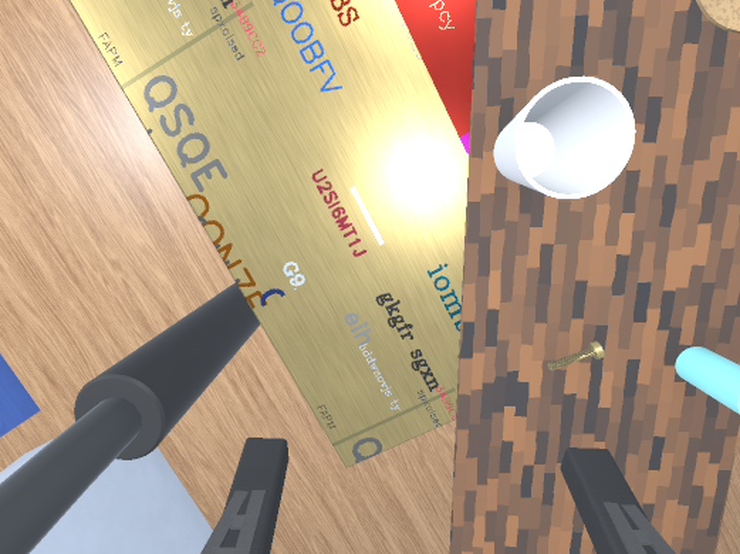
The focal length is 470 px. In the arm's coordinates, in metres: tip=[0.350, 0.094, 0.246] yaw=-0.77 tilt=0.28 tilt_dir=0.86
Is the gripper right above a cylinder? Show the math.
Cylinder: at (730, 384)
Going straight down, the gripper lands at: (391, 265)
Offset right in the picture ≈ 0.260 m
Offset up in the picture ≈ -0.075 m
Picture right, in the arm's axes = (cos(yaw), sin(yaw)) = (cos(-0.77), sin(-0.77)) = (0.718, -0.696)
Picture up, in the arm's axes = (-sin(yaw), cos(yaw)) = (0.696, 0.718)
Move = offset right × picture right + offset up × picture up = 0.260 × (0.718, -0.696) + (-0.075) × (0.696, 0.718) = (0.134, -0.235) m
Target = tip + move = (0.350, 0.094) + (0.134, -0.235) = (0.484, -0.141) m
Distance to move = √(0.134² + (-0.235)²) = 0.271 m
Lined up (within 0.02 m)? 0.271 ≥ 0.02, so no
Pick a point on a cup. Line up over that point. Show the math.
Cup: at (568, 139)
Going straight down, the gripper lands at: (391, 265)
Offset right in the picture ≈ 0.132 m
Offset up in the picture ≈ 0.106 m
Picture right, in the arm's axes = (cos(yaw), sin(yaw)) = (cos(-0.77), sin(-0.77)) = (0.718, -0.696)
Picture up, in the arm's axes = (-sin(yaw), cos(yaw)) = (0.696, 0.718)
Move = offset right × picture right + offset up × picture up = 0.132 × (0.718, -0.696) + 0.106 × (0.696, 0.718) = (0.169, -0.016) m
Target = tip + move = (0.350, 0.094) + (0.169, -0.016) = (0.519, 0.078) m
Distance to move = √(0.169² + (-0.016)²) = 0.170 m
Lined up to begin with (within 0.02 m)? 0.170 ≥ 0.02, so no
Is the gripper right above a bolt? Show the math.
Bolt: at (591, 351)
Going straight down, the gripper lands at: (391, 265)
Offset right in the picture ≈ 0.179 m
Offset up in the picture ≈ -0.071 m
Picture right, in the arm's axes = (cos(yaw), sin(yaw)) = (cos(-0.77), sin(-0.77)) = (0.718, -0.696)
Picture up, in the arm's axes = (-sin(yaw), cos(yaw)) = (0.696, 0.718)
Move = offset right × picture right + offset up × picture up = 0.179 × (0.718, -0.696) + (-0.071) × (0.696, 0.718) = (0.079, -0.176) m
Target = tip + move = (0.350, 0.094) + (0.079, -0.176) = (0.429, -0.082) m
Distance to move = √(0.079² + (-0.176)²) = 0.193 m
Lined up (within 0.02 m)? 0.193 ≥ 0.02, so no
